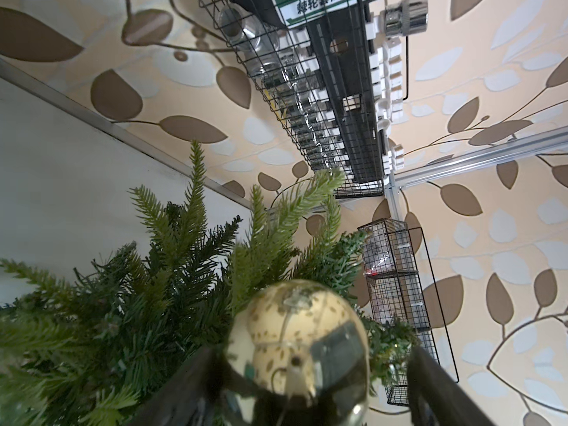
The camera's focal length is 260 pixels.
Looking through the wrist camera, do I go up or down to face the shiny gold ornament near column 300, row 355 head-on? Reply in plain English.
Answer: Move the hand up.
